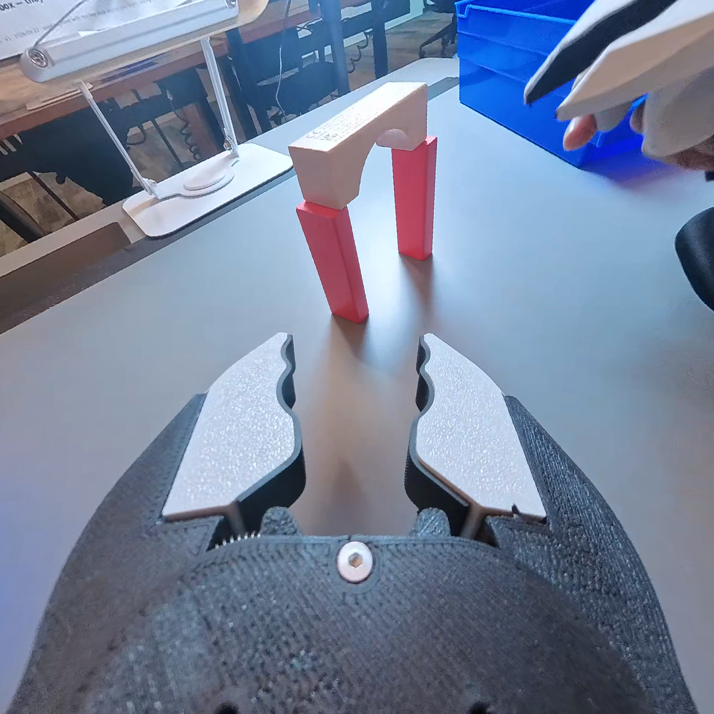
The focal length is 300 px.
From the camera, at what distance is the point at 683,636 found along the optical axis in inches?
4.59

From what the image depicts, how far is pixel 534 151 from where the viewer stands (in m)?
0.344

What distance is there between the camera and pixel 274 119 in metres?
1.884

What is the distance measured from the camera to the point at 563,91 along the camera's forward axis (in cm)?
29.1

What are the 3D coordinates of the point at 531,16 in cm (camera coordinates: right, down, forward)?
(16.8, -32.9, 28.9)

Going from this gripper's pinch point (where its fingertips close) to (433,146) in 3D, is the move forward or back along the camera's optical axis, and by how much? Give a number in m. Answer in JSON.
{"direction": "forward", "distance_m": 0.055}

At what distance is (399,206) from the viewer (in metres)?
0.241

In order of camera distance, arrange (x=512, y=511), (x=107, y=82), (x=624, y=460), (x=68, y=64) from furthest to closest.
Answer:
(x=107, y=82) > (x=68, y=64) > (x=624, y=460) > (x=512, y=511)

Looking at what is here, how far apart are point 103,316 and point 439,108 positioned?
540mm

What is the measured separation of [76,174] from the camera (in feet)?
4.748

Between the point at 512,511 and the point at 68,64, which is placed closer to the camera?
the point at 512,511

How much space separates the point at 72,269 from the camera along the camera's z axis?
1.185 ft

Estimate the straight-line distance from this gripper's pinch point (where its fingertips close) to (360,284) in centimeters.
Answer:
8.2

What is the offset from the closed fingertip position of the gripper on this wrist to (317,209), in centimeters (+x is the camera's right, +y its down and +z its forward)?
(-2.2, -7.5, 2.6)

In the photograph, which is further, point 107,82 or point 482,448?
point 107,82

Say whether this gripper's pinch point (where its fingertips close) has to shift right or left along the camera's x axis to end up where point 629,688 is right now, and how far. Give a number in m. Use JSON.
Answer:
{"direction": "right", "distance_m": 0.035}

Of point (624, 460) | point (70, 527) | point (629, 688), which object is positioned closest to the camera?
point (629, 688)

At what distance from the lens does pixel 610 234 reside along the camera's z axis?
24.8 centimetres

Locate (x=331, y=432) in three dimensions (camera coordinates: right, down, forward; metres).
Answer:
(-0.016, 0.048, 0.189)

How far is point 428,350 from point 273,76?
2.256 m

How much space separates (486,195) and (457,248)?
92 mm

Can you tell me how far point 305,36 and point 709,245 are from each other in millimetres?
2281

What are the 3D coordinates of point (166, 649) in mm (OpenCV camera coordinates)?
(-26, 40, 41)

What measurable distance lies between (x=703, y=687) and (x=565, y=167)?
0.391 metres

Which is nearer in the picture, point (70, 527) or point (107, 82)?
point (70, 527)

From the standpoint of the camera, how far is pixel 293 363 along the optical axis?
130 mm

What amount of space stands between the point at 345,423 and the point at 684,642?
0.552 feet
